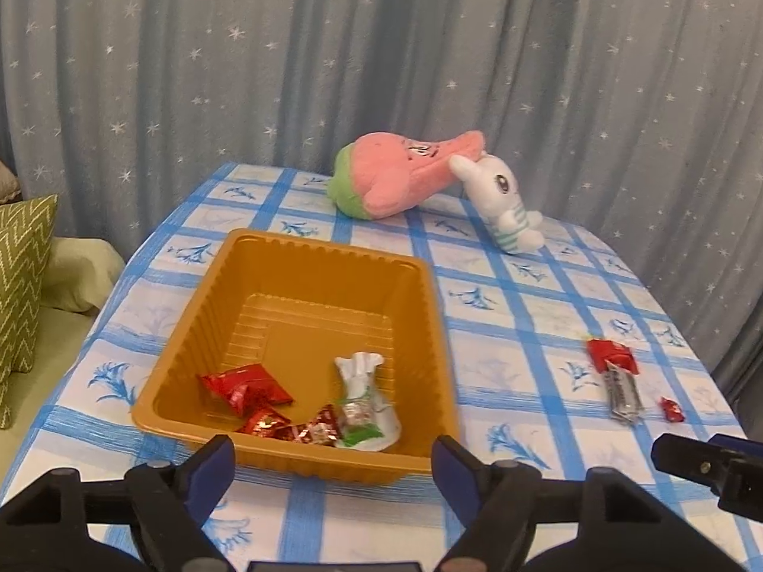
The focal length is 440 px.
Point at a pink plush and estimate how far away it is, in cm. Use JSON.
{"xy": [384, 173], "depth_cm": 59.0}
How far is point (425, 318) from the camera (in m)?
0.391
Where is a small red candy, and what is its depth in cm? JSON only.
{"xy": [249, 386], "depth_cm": 33.1}
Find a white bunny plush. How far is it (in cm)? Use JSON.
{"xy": [489, 183], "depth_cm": 57.8}
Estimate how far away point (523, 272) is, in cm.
61.5
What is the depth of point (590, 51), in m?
0.657
